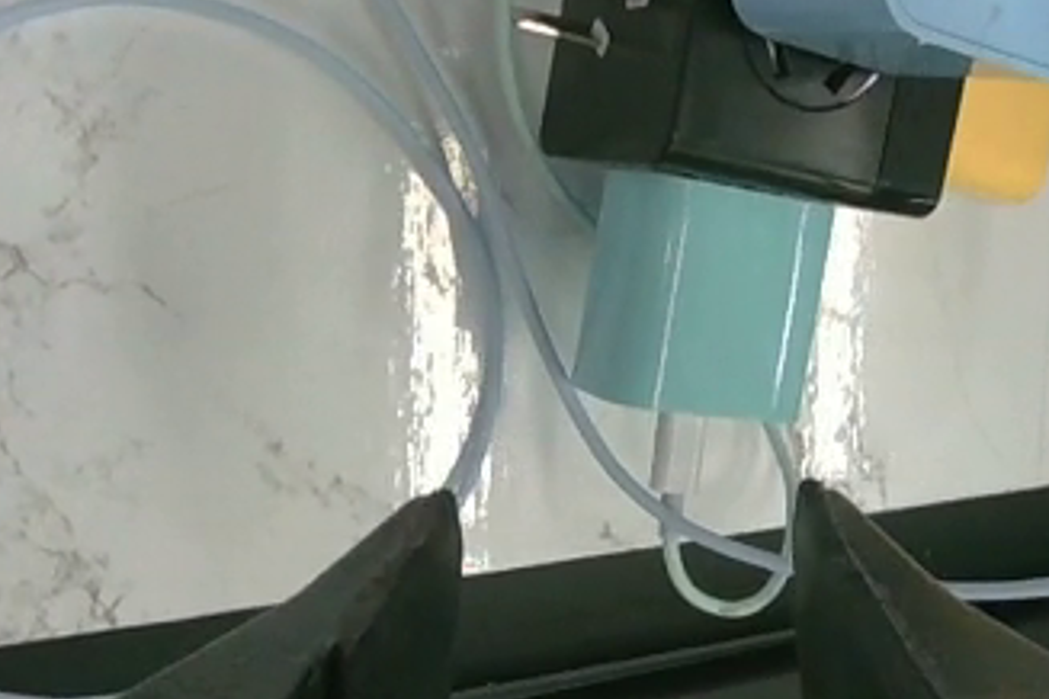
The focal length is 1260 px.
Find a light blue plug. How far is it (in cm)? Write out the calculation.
Pixel: (704, 283)
Opposite edges: (683, 412), (721, 187)
Size in pixels = √((721 − 683)² + (412 − 187)²) = 228 px
Actual size ≈ 4.0 cm
Depth = focal length × actual size / size in pixels = 1260 × 4.0 / 228 = 22.1 cm
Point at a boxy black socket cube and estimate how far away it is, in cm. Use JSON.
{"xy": [675, 91], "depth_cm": 20.5}
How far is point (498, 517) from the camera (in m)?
0.271
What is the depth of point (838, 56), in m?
0.202
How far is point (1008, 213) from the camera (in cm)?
31.4
